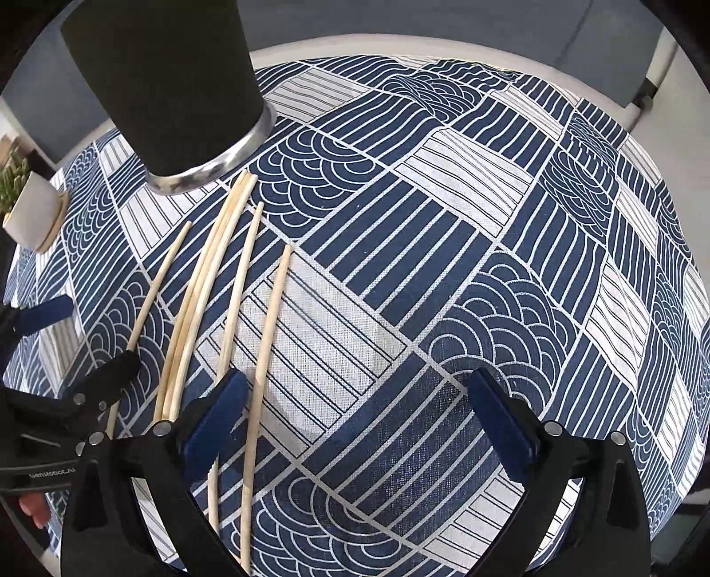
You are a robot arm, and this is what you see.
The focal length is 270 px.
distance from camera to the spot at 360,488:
9.9cm
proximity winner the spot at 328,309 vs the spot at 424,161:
the spot at 328,309
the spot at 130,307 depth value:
12.6cm
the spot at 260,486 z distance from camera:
9.8cm
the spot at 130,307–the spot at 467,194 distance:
21.7cm
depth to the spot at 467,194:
14.5cm
